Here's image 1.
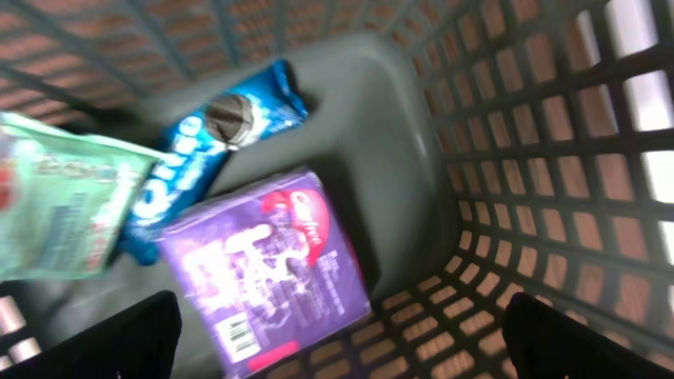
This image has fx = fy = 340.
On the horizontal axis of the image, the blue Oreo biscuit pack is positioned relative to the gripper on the left.
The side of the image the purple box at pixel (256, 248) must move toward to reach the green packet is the left.
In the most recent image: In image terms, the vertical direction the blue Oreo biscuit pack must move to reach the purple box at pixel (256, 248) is down.
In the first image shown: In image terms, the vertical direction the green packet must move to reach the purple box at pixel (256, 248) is down.
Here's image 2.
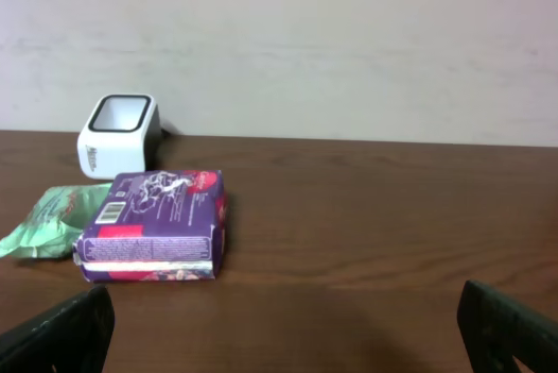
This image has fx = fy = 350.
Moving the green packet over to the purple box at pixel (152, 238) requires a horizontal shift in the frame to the right.
